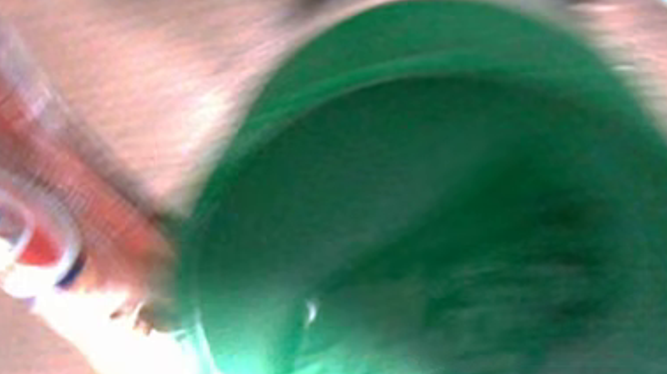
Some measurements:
What distance separates the spot at pixel (149, 304) from the camera?
15.4 cm.
What distance separates the spot at pixel (186, 175) from the camera?
15.6 cm.
What distance separates the spot at pixel (134, 173) from the camera?
15.8 cm.
What distance separates the spot at pixel (184, 149) from the camera?
15.2 cm.
What distance separates the spot at pixel (25, 164) from the camera?
14.7 cm.
What distance separates the spot at pixel (64, 233) from the camera?
14.7 cm.
Camera distance of the spot at pixel (210, 110)?
14.6 cm.
